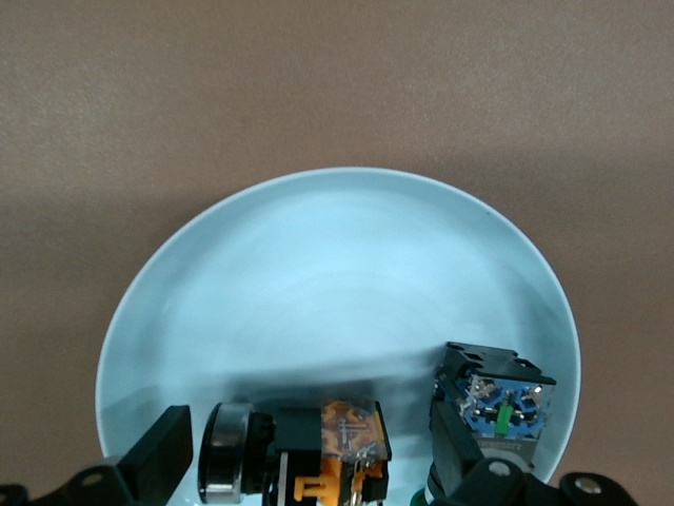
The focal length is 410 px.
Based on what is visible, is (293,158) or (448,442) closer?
(448,442)

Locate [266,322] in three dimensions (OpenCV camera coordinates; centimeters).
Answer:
(-2.9, 2.6, 16.3)

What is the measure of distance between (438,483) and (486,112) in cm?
14.8

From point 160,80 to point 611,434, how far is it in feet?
0.817

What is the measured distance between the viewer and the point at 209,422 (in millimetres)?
146

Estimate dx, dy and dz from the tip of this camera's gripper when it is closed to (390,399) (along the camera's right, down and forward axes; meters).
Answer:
(0.032, -0.002, 0.011)

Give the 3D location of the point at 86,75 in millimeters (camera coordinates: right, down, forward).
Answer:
(-87, -63, 139)

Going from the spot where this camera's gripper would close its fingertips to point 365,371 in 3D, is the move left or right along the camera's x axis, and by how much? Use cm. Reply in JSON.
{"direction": "right", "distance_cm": 2.1}

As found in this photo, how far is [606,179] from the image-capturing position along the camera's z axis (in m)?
0.166

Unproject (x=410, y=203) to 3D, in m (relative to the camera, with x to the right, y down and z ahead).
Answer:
(0.026, -0.020, 0.153)

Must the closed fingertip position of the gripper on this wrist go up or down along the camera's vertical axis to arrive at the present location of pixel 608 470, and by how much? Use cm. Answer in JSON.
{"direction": "down", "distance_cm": 4.3}

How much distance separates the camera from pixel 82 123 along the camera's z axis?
143 millimetres

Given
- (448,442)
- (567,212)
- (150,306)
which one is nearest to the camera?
(448,442)

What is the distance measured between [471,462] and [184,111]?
14.6 cm

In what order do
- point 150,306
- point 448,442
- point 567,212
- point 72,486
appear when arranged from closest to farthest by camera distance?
point 72,486, point 448,442, point 150,306, point 567,212

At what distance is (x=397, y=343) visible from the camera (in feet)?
0.558

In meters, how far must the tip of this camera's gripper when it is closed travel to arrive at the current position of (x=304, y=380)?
0.013

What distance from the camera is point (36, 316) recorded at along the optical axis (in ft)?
0.512

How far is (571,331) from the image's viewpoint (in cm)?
15.6

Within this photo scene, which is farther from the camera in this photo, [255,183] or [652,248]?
[652,248]

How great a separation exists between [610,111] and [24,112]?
0.711ft

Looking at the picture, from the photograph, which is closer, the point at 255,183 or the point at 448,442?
the point at 448,442

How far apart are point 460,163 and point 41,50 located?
0.502ft

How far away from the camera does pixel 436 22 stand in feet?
0.479

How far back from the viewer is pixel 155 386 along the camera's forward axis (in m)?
0.161

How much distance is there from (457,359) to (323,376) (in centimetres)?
5.5

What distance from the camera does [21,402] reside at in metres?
0.163
